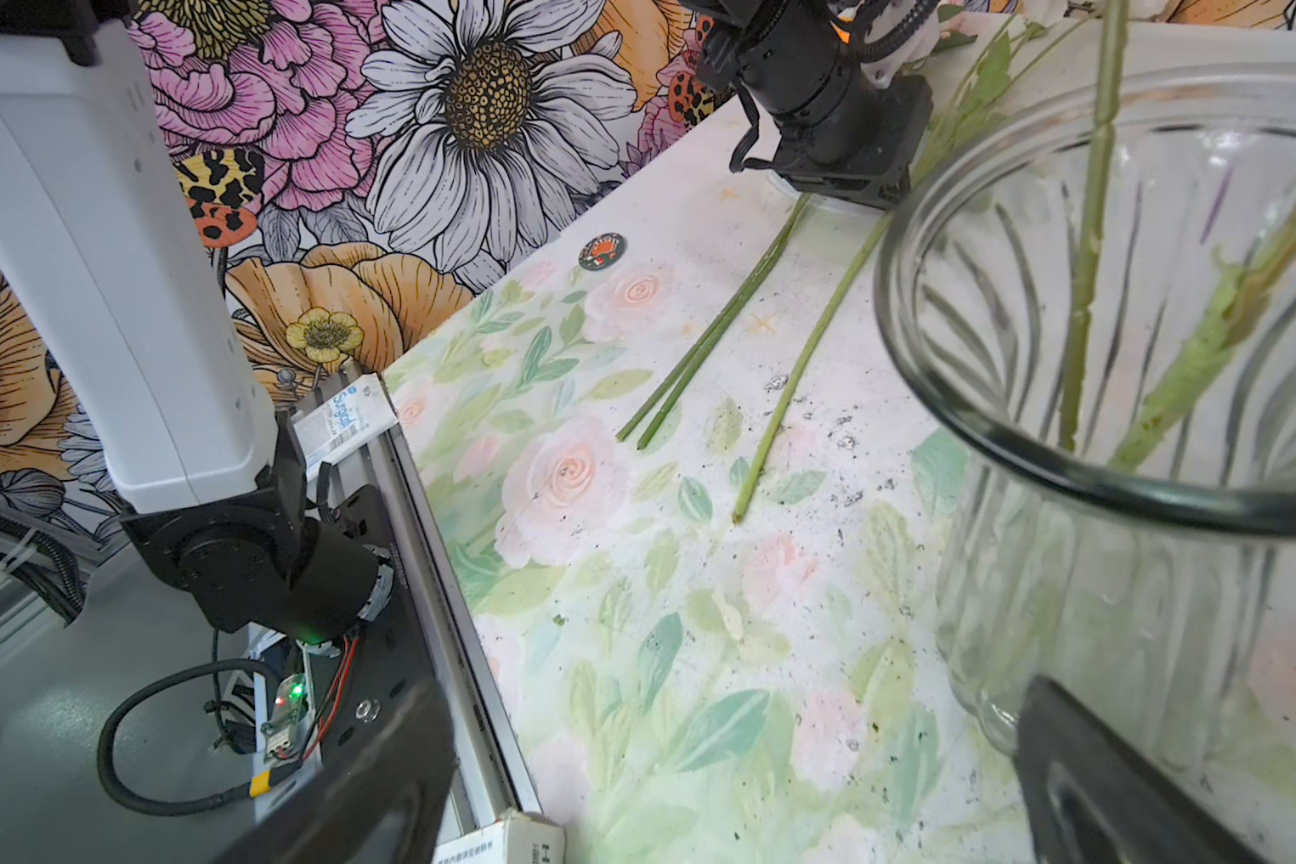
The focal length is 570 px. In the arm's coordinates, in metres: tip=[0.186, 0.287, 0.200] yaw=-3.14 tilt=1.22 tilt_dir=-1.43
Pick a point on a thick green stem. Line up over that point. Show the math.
Thick green stem: at (1103, 129)
Where the gripper would land: (890, 835)
Error right in the picture: about 0.092 m
Error up in the picture: about 0.094 m
Picture right, in the arm's axes = (cos(yaw), sin(yaw)) = (cos(-3.14), sin(-3.14)) = (-1.000, -0.002)
Picture up, in the arm's axes = (-sin(yaw), cos(yaw)) = (0.002, -1.000)
Move = error right * picture right + error up * picture up = 0.092 * (-1.000, -0.002) + 0.094 * (0.002, -1.000) = (-0.092, -0.094) m
New position = tip + move = (0.186, 0.287) + (-0.092, -0.094) = (0.094, 0.193) m
Distance to move = sqrt((-0.092)^2 + (-0.094)^2) = 0.132 m
Lined up to begin with (within 0.02 m)? 0.132 >= 0.02, so no
